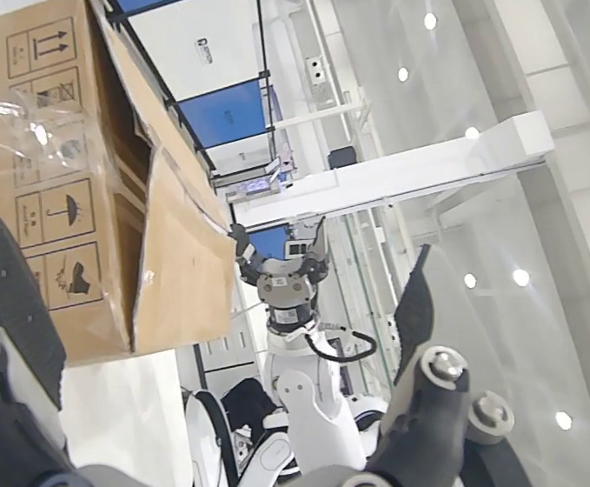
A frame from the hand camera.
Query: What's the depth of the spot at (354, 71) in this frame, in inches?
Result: Roughly 350.7in
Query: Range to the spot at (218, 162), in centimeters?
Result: Roughly 596.3cm
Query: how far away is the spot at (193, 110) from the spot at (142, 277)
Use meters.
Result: Roughly 4.494m
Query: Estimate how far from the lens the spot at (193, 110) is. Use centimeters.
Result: Roughly 435.5cm
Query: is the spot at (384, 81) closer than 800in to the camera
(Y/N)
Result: Y
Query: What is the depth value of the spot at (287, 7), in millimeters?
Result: Roughly 8189mm
